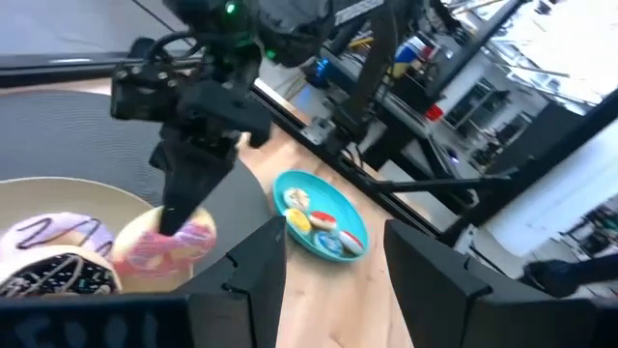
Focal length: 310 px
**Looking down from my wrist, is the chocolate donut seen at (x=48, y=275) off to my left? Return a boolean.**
true

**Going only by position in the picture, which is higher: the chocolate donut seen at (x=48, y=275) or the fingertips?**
the fingertips

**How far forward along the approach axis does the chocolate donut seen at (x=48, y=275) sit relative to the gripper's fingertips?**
8.0 cm

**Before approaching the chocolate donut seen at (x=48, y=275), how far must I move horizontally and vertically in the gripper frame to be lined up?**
left 19.2 cm, then down 8.2 cm

